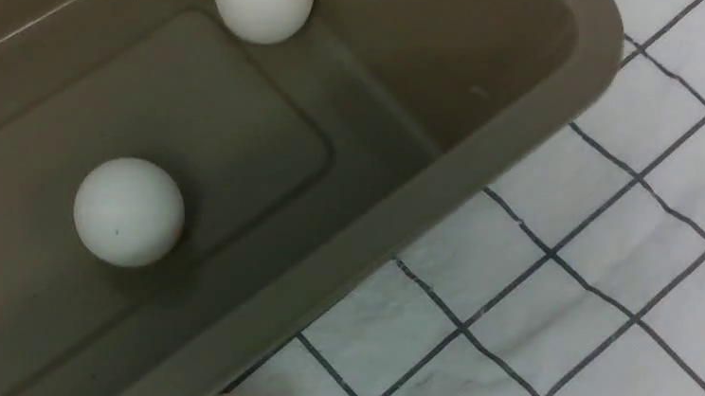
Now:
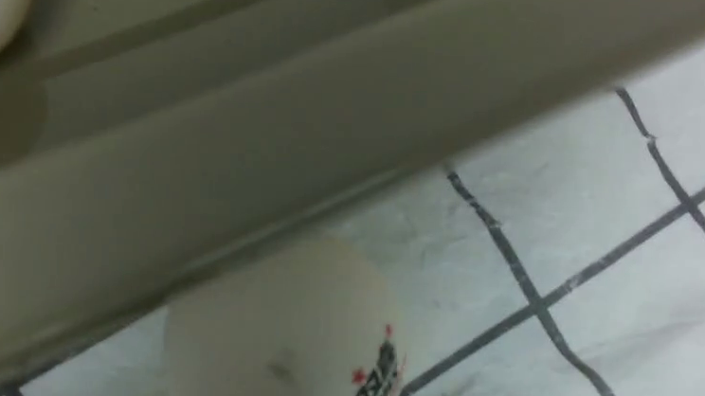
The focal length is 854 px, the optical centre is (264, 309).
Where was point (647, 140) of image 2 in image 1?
[518, 222]
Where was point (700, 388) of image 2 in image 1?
[566, 356]
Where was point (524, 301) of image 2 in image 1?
[454, 327]
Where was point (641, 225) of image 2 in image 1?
[520, 271]
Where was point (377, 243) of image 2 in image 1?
[368, 312]
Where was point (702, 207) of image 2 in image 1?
[559, 253]
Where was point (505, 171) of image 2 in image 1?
[432, 259]
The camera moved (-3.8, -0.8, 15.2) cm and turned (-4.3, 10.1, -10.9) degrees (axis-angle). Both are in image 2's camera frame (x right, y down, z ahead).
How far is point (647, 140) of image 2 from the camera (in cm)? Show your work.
Same point in image 1: (518, 222)
Lens distortion: small
Corrected for the turn = (518, 222) rotated by (4.3, -10.1, 10.9) degrees = (380, 196)
Shift in x = 380 - 647 = -267 px
Pixels from centre = 380 - 264 = 116 px
Depth = (focal length × move right - pixels from centre × move ahead) / shift = (854 × (-3.8) - 116 × 15.2) / (-267) = (-3245.2 - 1763.2) / (-267) = -5008.4 / (-267) = 18.8 cm
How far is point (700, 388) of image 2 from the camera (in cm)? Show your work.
Same point in image 1: (566, 356)
Lens distortion: small
Corrected for the turn = (566, 356) rotated by (4.3, -10.1, 10.9) degrees = (398, 331)
Shift in x = 398 - 700 = -302 px
Pixels from centre = 398 - 264 = 134 px
Depth = (focal length × move right - pixels from centre × move ahead) / shift = (854 × (-3.8) - 134 × 15.2) / (-302) = (-3245.2 - 2036.8) / (-302) = -5282 / (-302) = 17.5 cm
